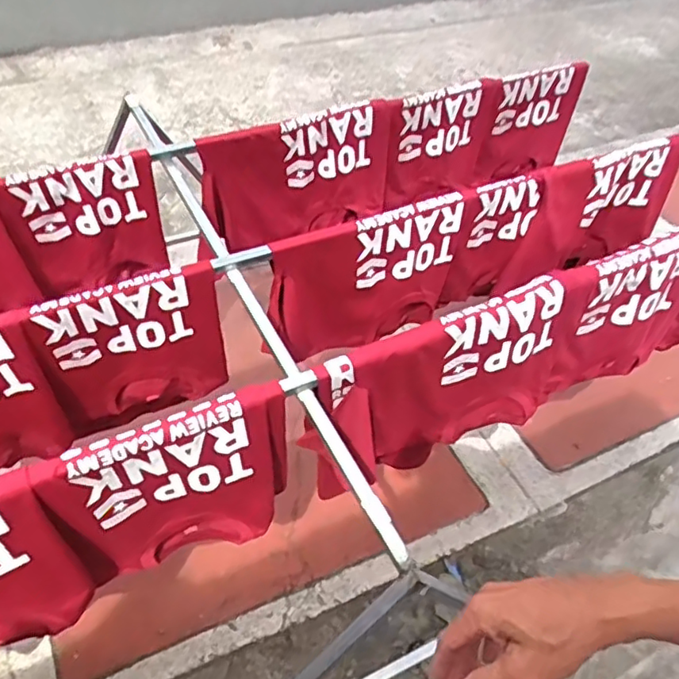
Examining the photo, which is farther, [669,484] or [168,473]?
[669,484]

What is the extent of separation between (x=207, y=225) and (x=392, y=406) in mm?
483

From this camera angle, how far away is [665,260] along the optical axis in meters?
1.120

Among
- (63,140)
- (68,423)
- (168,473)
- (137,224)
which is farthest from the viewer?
(63,140)

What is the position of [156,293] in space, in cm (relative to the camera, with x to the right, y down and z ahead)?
(-30.5, -7.6, 97.0)

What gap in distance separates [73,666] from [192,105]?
7.642 feet

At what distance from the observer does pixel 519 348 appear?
3.426 ft

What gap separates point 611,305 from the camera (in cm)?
114.6

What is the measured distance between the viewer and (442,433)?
1169 millimetres

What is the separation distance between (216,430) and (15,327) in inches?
14.67

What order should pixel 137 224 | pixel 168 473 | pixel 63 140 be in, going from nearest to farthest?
pixel 168 473 → pixel 137 224 → pixel 63 140

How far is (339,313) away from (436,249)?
9.96 inches

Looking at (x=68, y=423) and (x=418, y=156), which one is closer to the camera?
(x=68, y=423)

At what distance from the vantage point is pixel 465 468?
1.638 m

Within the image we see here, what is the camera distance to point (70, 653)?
47.07 inches

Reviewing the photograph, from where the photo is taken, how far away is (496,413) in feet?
3.865

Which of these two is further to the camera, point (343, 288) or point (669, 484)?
point (669, 484)

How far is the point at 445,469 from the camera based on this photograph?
62.50 inches

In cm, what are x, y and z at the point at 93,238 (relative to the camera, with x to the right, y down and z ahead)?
(-54.2, -22.2, 127.9)

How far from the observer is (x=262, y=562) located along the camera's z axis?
139.6 cm

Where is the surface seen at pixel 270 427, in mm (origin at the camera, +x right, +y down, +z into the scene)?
(-106, 133, 884)

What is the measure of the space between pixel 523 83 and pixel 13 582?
159.2 cm

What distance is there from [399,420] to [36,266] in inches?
33.42
